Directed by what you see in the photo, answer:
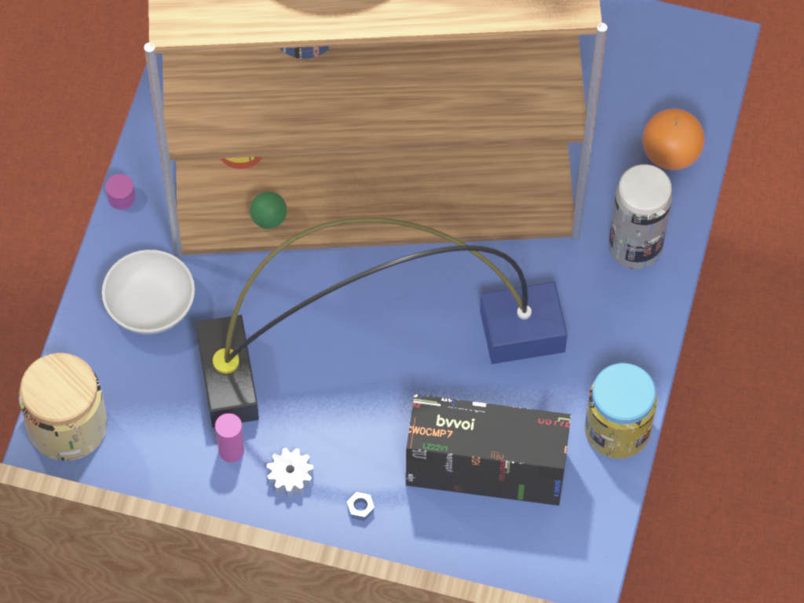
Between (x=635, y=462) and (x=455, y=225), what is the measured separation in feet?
1.15

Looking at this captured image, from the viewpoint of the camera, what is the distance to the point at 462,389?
3137mm

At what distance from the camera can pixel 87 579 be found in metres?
2.97

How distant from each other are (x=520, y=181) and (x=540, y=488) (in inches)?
15.61

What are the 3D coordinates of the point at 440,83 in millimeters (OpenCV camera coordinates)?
(41, -236, 3049)

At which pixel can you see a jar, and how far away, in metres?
[640,217], 3.094 metres

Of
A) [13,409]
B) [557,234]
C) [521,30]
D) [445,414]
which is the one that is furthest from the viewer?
[13,409]

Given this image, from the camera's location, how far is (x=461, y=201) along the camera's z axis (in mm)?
3231

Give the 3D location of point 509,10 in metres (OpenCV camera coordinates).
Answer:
(0.108, -0.293, 2.836)

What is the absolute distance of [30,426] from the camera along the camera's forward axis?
304.3 centimetres

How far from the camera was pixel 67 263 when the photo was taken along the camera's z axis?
4.12 meters

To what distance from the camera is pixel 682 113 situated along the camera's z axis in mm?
3229

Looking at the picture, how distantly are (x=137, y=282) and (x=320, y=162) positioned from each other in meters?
0.26

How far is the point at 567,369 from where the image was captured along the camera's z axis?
314.8 cm

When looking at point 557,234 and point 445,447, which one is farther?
point 557,234

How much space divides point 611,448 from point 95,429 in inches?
22.11

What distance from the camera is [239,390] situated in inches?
121.41

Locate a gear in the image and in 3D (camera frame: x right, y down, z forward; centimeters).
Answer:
(287, 479), at (-12.4, 19.3, 306.3)

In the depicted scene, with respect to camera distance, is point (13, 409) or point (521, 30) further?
point (13, 409)
